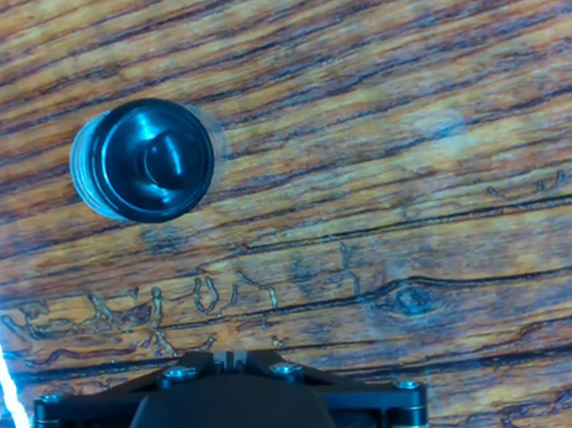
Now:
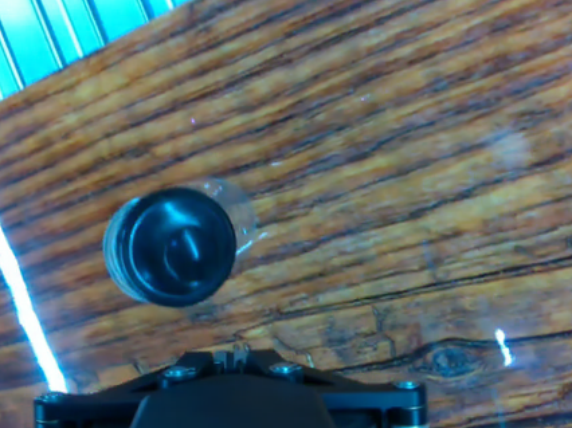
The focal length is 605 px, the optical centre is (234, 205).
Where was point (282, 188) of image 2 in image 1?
[257, 119]
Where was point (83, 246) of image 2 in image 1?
[40, 170]
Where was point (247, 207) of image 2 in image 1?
[220, 136]
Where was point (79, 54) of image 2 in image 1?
out of view
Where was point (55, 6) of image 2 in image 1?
out of view
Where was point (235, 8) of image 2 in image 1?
out of view
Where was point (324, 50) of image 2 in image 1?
out of view
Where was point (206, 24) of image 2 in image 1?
out of view
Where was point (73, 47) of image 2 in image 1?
out of view
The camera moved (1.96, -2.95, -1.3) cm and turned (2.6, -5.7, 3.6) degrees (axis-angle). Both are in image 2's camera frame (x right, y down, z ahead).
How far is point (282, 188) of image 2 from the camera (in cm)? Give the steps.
Match in image 1: (257, 119)
Lens distortion: small
Corrected for the turn = (257, 119) rotated by (-2.6, 5.7, -3.6) degrees = (313, 143)
Parallax in y = 143 − 188 = -45 px
Pixels from centre = 143 − 205 = -62 px
Depth = (focal length × move down − pixels from centre × move ahead) ÷ parallax = (605 × (-2.95) − (-62) × (-1.3)) ÷ (-45) = (-1784.75 − 80.6) ÷ (-45) = -1865.35 ÷ (-45) = 41.5 cm
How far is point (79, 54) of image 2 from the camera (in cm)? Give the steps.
Match in image 1: out of view, so can't triangulate
Depth ≈ 45.9 cm
